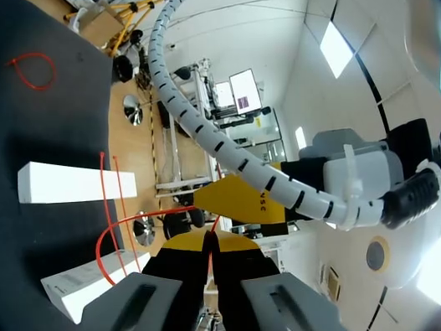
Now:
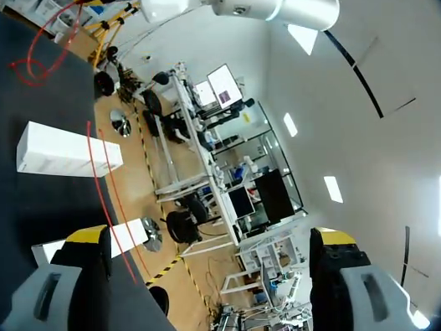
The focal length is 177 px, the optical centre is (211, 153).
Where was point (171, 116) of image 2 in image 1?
hidden
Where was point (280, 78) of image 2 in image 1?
[301, 92]
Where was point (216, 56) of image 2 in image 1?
[242, 57]
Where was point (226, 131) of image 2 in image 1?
[236, 132]
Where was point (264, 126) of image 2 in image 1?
[274, 134]
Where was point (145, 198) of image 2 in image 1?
[145, 190]
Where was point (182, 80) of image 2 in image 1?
[203, 76]
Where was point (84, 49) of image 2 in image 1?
[107, 31]
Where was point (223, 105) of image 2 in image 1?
[240, 110]
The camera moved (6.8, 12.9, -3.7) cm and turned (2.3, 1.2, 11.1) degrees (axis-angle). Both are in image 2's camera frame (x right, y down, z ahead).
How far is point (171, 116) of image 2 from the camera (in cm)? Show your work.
Same point in image 1: hidden, so can't triangulate
Estimated depth ≈ 320.0 cm
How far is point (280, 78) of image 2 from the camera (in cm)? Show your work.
Same point in image 1: (301, 92)
Lens distortion: too large to triangulate
Estimated depth ≈ 365.0 cm
